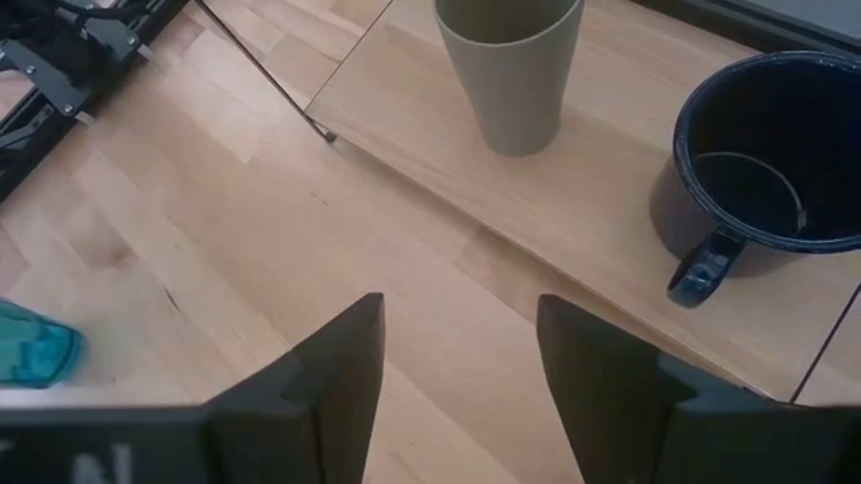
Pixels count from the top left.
Measured against the claw, the mug at (767,148) lies right.
On the wrist cam picture, the mug at (767,148) is away from where the fingers aim, vertically, by 1.6 centimeters up.
The remaining forward travel before the fingers are even with the mug at (767,148) is 18.1 centimeters.
